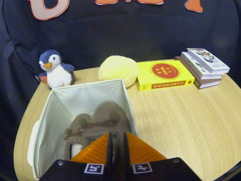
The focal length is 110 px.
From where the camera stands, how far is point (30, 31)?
468 mm

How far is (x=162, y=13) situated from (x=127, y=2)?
0.201 m

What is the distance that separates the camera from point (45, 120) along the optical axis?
8.13 inches

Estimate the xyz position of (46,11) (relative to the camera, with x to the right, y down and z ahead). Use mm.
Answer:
(-417, -504, 387)

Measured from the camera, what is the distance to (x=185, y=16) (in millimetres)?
455

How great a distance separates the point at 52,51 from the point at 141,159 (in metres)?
0.478

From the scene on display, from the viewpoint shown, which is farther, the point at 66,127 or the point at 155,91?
the point at 155,91

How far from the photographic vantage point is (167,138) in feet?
0.953

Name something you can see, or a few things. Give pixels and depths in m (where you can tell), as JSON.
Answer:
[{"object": "wooden worktop", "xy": [191, 124], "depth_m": 0.312}, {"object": "brown shoe", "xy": [103, 121]}, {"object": "open white storage box", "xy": [55, 113], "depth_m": 0.253}]

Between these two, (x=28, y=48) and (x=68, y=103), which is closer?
(x=68, y=103)

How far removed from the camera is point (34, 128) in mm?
322

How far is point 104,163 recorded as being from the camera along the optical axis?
7.8 cm

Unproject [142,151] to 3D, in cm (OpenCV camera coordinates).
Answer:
(2.1, 6.7, 9.5)

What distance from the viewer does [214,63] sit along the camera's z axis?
415 mm

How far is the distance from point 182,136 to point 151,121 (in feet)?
0.385

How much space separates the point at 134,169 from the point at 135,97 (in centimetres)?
37.5

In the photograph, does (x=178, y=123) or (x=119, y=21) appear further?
(x=119, y=21)

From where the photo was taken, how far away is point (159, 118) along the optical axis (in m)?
0.351
